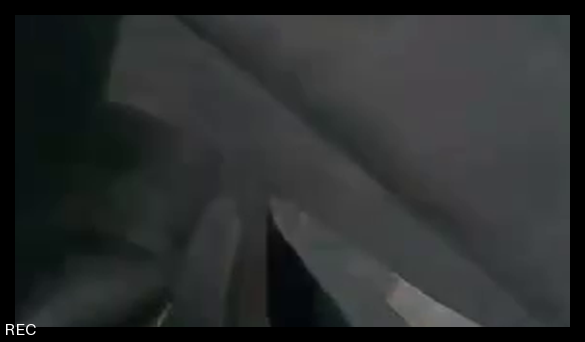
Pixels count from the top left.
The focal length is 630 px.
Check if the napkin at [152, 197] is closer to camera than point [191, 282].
no
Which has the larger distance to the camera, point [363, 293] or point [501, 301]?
point [501, 301]
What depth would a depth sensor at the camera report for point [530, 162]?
roughly 14.4 centimetres
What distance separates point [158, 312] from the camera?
roughly 6.7 centimetres
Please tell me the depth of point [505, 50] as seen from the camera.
roughly 14.9 centimetres
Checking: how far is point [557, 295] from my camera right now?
roughly 13.9 centimetres
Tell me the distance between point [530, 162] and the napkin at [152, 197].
roughly 8.2 centimetres
